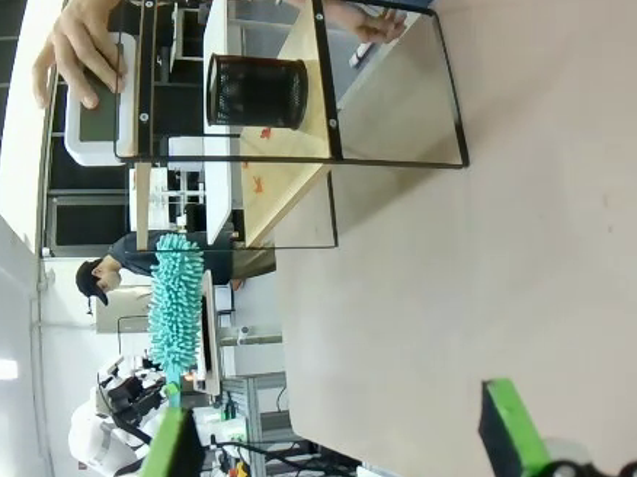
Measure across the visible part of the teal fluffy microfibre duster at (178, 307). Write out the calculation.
Actual size: about 10.2 cm
Edge pixels: (150, 306), (201, 309)
Apparent size = sqrt((201 - 150)^2 + (309 - 306)^2) = 51 px
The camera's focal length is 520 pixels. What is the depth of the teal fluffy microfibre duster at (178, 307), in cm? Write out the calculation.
Depth = focal length * actual size / apparent size = 520 * 10.2 / 51 = 104.0 cm
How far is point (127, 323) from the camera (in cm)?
522.5
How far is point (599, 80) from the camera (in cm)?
36.5
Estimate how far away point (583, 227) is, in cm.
39.4
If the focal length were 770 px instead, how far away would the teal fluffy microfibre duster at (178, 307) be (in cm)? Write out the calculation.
Depth = focal length * actual size / apparent size = 770 * 10.2 / 51 = 154.0 cm
